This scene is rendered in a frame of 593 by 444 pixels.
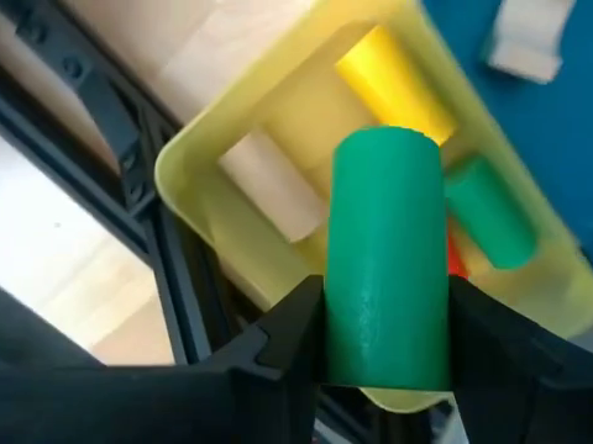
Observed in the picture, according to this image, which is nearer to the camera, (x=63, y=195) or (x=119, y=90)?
(x=119, y=90)

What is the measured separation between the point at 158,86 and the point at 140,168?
0.064 m

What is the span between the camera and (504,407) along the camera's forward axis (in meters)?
0.065

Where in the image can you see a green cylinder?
(387, 253)

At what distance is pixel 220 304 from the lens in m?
0.168

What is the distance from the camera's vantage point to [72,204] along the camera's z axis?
0.888ft

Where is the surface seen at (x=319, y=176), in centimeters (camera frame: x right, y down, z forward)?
(1.4, -2.6, 23.5)

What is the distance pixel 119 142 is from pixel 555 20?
0.209m

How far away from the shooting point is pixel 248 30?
21.0cm

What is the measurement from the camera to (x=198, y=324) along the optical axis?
15.6 cm

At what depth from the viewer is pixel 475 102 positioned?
0.468 feet

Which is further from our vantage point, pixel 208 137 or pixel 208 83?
pixel 208 83

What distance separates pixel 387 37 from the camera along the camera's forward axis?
17.7 centimetres

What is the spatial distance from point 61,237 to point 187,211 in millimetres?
148

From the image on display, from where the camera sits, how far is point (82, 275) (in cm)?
29.5

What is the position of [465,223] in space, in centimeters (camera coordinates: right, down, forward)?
(9.2, 0.1, 20.9)

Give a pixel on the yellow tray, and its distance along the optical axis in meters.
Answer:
(200, 185), 0.204 meters

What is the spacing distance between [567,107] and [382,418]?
204 millimetres

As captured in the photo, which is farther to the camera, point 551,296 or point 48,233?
point 48,233
